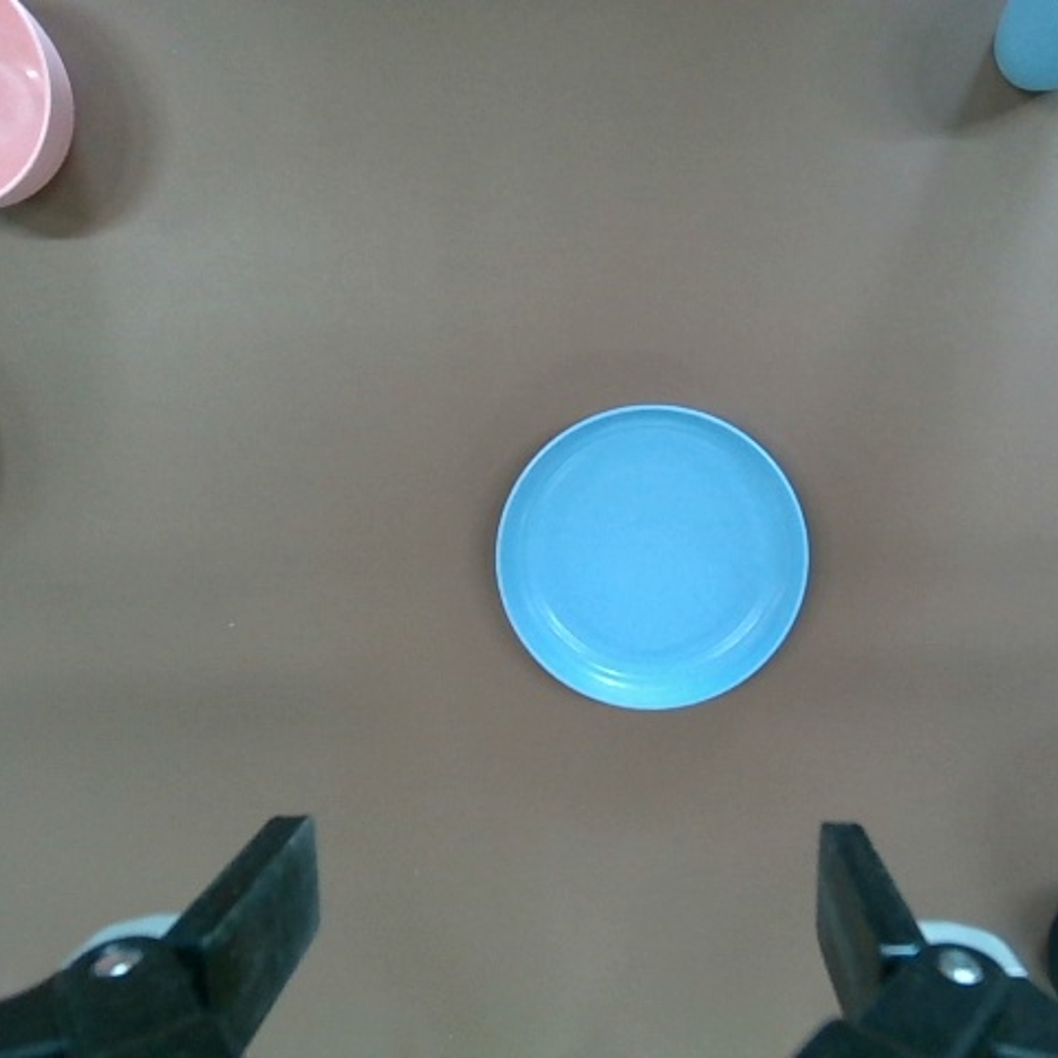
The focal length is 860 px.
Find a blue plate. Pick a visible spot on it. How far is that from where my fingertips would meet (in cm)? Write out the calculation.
Where the fingertips would meet: pixel (575, 843), depth ≈ 16.4 cm
Blue plate: pixel (653, 530), depth ≈ 55.4 cm
Ahead = object depth - fingertip depth = 55.4 - 16.4 = 39.0 cm
Right of the fingertips ≈ 2.5 cm
Down from the fingertips ≈ -6.1 cm
Straight-line distance = √(ahead² + right² + down²) = √(39.0² + 2.5² + (-6.1)²) = 39.6 cm
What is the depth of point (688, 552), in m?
0.556
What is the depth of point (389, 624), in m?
0.575
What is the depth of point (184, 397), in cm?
54.9
